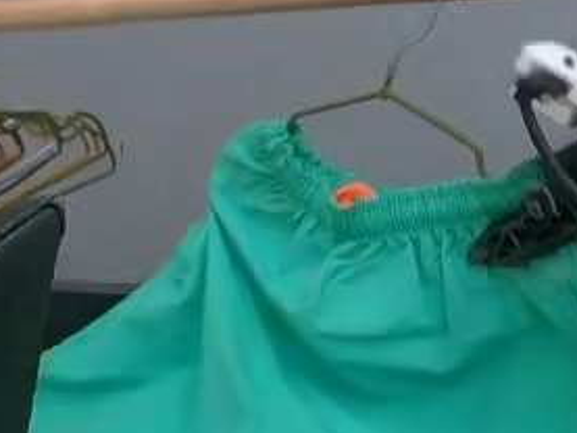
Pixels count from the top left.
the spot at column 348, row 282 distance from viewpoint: 19.8 in
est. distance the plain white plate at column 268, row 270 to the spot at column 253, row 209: not in view
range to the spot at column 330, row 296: 19.8 in
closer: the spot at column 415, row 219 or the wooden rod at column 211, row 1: the spot at column 415, row 219
